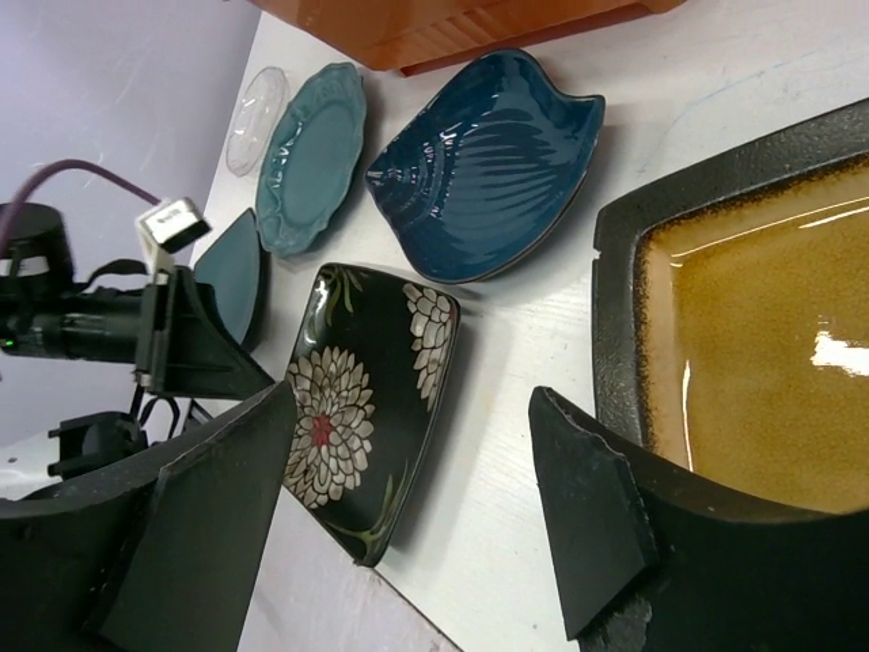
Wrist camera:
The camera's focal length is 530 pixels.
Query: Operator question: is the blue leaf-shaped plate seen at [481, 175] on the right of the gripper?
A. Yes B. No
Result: A
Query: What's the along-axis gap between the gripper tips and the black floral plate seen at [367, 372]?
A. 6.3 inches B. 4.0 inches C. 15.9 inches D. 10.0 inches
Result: A
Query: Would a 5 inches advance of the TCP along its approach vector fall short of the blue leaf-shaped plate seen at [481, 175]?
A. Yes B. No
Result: A
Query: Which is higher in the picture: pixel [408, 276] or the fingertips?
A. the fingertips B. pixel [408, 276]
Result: B
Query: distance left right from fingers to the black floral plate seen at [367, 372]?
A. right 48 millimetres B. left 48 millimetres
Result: B
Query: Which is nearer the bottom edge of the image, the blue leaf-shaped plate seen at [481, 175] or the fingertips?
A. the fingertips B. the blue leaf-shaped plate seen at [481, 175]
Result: A
